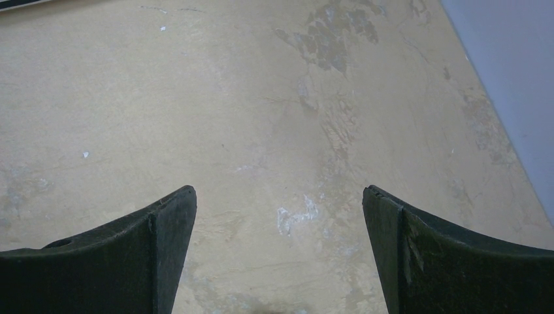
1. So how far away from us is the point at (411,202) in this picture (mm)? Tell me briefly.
The point at (411,202) sits 423 mm from the camera.
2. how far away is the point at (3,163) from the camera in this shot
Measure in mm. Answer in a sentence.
From where the picture was taken, the point at (3,163) is about 261 mm away.
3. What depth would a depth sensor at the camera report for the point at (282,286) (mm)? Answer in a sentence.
From the viewpoint of this photo, the point at (282,286) is 338 mm away.
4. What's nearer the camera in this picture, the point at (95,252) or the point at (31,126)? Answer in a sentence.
In this photo, of the point at (95,252) and the point at (31,126), the one closer to the camera is the point at (95,252).
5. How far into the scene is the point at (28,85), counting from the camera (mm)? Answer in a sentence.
The camera sees the point at (28,85) at a depth of 275 mm.
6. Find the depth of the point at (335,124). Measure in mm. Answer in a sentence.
Measured from the camera, the point at (335,124) is 394 mm away.
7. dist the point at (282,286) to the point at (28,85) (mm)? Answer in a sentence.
The 3D distance between the point at (282,286) and the point at (28,85) comes to 341 mm.
